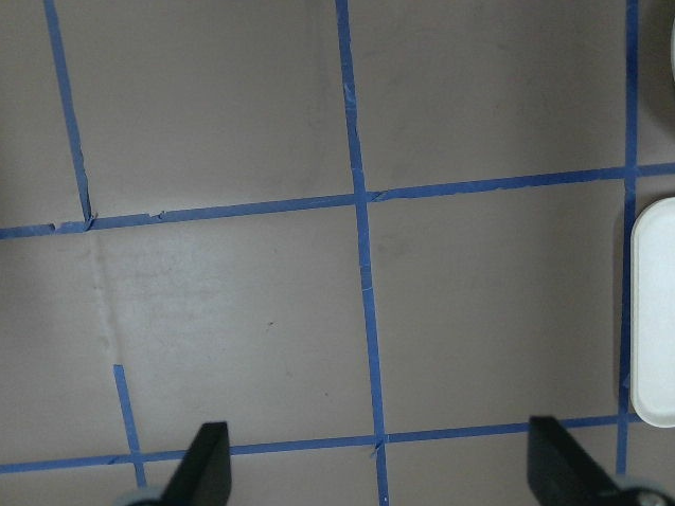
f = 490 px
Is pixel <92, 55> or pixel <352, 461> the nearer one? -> pixel <92, 55>
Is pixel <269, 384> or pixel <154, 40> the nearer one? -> pixel <154, 40>
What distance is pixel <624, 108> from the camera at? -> 42.1 cm
